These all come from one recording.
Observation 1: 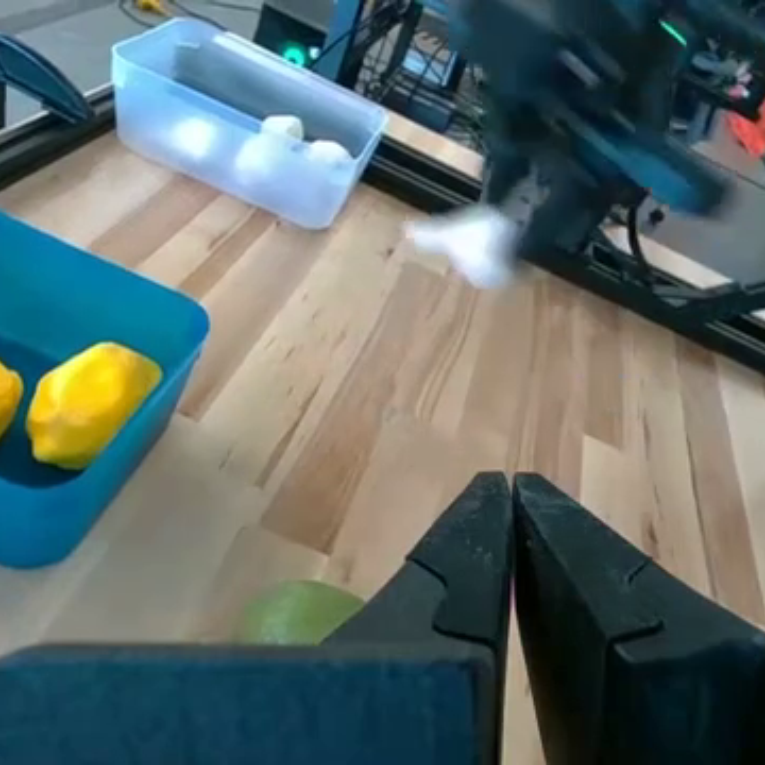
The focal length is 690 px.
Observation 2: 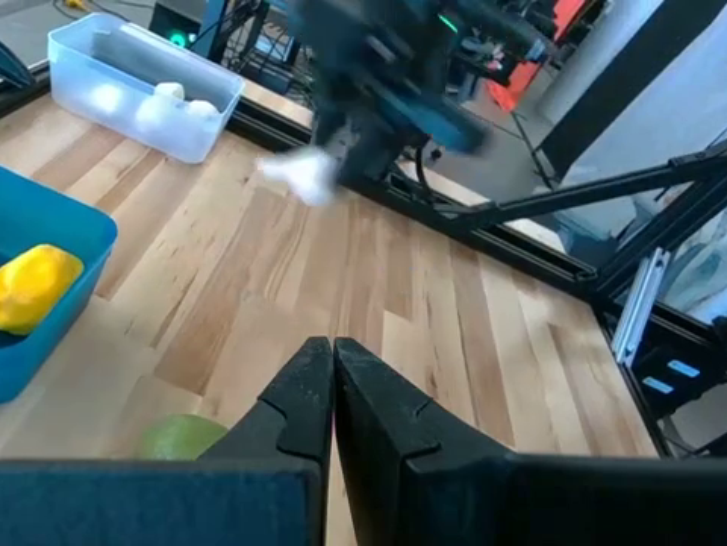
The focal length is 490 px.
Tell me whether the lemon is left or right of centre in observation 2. left
